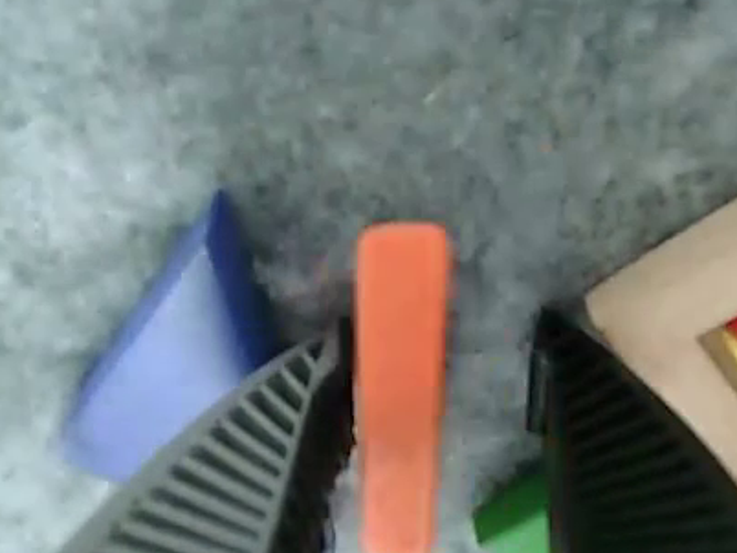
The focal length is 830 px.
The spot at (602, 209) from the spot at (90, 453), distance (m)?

~0.076 meters

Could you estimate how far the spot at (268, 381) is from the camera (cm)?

Estimated at 10.6 centimeters.

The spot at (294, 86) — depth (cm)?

The depth is 9.6 centimeters.

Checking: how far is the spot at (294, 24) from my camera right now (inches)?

Maybe 3.6 inches.

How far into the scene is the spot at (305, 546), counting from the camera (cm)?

It's roughly 9.9 centimeters from the lens.

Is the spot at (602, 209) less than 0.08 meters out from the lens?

No

